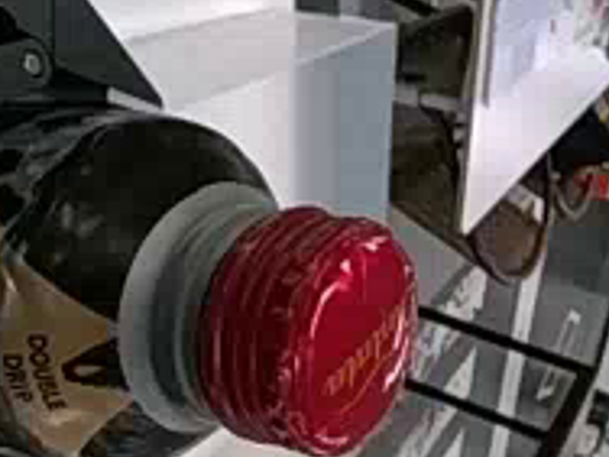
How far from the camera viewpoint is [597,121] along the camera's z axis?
6.574ft

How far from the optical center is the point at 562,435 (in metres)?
1.739

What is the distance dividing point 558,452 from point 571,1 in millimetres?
1087

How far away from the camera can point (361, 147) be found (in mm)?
498

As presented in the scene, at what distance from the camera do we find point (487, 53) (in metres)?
1.127

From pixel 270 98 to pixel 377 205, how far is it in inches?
4.11

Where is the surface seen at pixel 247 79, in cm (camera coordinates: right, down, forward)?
(-2.4, -6.8, 33.7)

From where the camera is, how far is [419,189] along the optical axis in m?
1.722

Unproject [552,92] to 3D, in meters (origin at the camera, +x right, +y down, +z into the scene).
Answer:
(0.556, -0.312, 1.533)

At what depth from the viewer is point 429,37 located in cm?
155.8

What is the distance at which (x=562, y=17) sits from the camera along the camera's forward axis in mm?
1397

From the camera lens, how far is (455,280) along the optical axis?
3.761 m

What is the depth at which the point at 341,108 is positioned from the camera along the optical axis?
19.08 inches

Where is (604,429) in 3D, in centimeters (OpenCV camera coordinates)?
(465.3, 316.0, 1018.0)
